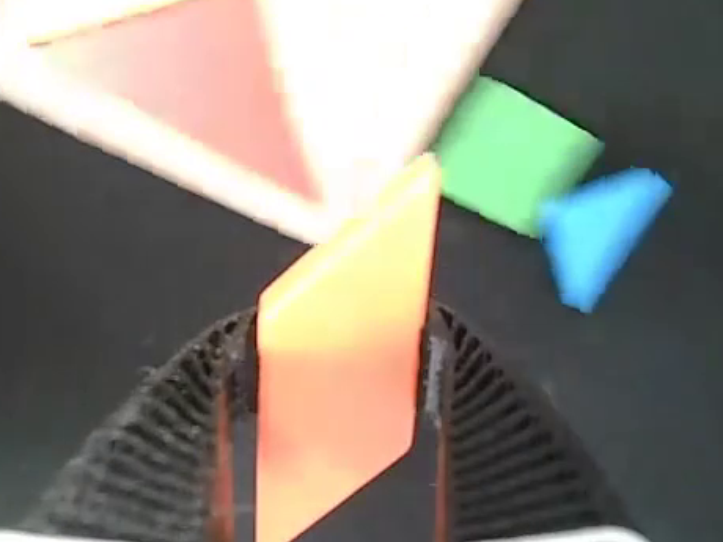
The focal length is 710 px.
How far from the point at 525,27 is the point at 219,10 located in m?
0.090

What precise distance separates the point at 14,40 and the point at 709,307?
0.233 m

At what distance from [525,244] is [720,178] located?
0.064 m

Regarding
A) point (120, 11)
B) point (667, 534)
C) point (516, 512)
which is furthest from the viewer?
point (667, 534)

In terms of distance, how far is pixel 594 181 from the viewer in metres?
0.225

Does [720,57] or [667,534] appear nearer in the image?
[720,57]

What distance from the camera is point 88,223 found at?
22.7 cm

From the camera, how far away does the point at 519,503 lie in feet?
0.288

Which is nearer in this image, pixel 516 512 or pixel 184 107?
pixel 516 512

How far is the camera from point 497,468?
0.305 feet

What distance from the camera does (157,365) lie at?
24.4cm

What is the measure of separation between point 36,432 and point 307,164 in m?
0.135

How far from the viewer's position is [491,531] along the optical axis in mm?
84

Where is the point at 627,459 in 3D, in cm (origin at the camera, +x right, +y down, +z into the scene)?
(9.6, 6.7, 26.0)

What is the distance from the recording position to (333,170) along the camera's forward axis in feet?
0.704

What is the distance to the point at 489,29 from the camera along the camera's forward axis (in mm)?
208

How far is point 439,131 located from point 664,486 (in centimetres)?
15.7

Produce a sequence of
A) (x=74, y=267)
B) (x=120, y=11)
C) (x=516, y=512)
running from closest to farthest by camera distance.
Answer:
(x=516, y=512) < (x=120, y=11) < (x=74, y=267)

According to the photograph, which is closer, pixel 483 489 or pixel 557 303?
pixel 483 489

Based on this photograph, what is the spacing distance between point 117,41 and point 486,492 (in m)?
0.172

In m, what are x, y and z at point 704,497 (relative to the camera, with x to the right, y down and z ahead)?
(0.126, 0.083, 0.266)

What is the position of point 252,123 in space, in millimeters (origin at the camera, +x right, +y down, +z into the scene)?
(-33, -44, 211)

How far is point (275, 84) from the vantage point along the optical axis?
8.16 inches
